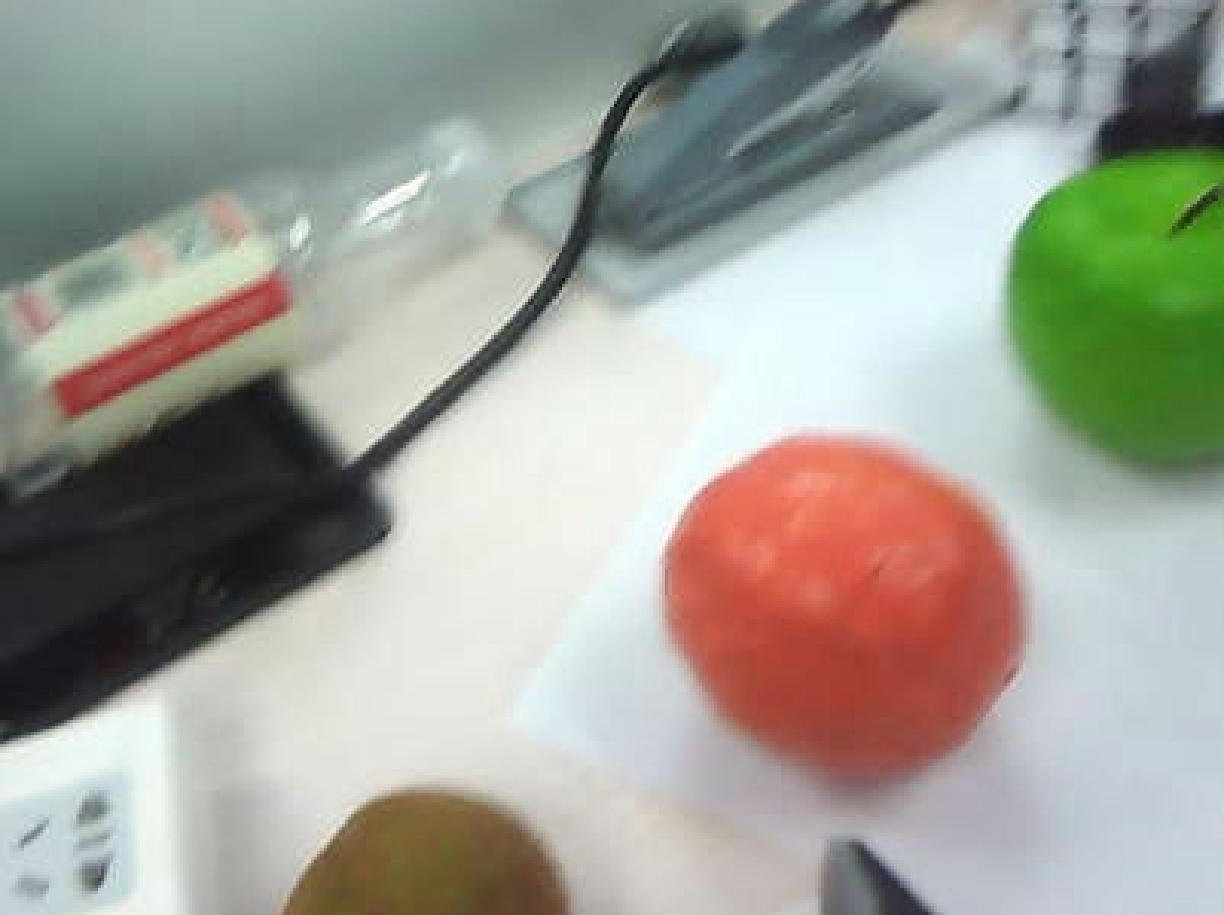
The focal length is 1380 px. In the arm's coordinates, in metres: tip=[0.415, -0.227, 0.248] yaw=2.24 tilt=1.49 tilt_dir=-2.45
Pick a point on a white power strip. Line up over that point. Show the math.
White power strip: pixel (74, 828)
Spot straight below the gripper: below the image
Error right in the image ≈ -0.120 m
Error up in the image ≈ 0.140 m
Image right, in the arm's axes = (cos(yaw), sin(yaw)) = (cos(2.24), sin(2.24)) = (-0.620, 0.784)
Image up, in the arm's axes = (-sin(yaw), cos(yaw)) = (-0.784, -0.620)
Move = error right * image right + error up * image up = -0.120 * (-0.620, 0.784) + 0.140 * (-0.784, -0.620) = (-0.035, -0.181) m
New position = tip + move = (0.415, -0.227) + (-0.035, -0.181) = (0.380, -0.408) m
Distance to move = sqrt((-0.035)^2 + (-0.181)^2) = 0.184 m
Lined up before the move (within 0.02 m)? 0.184 >= 0.02, so no
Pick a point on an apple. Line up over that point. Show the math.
Apple: pixel (1173, 272)
Spot straight below the gripper: below the image
Error right in the image ≈ 0.155 m
Error up in the image ≈ 0.225 m
Image right, in the arm's axes = (cos(yaw), sin(yaw)) = (cos(2.24), sin(2.24)) = (-0.620, 0.784)
Image up, in the arm's axes = (-sin(yaw), cos(yaw)) = (-0.784, -0.620)
Move = error right * image right + error up * image up = 0.155 * (-0.620, 0.784) + 0.225 * (-0.784, -0.620) = (-0.273, -0.018) m
New position = tip + move = (0.415, -0.227) + (-0.273, -0.018) = (0.142, -0.245) m
Distance to move = sqrt((-0.273)^2 + (-0.018)^2) = 0.274 m
Lined up before the move (within 0.02 m)? 0.274 >= 0.02, so no
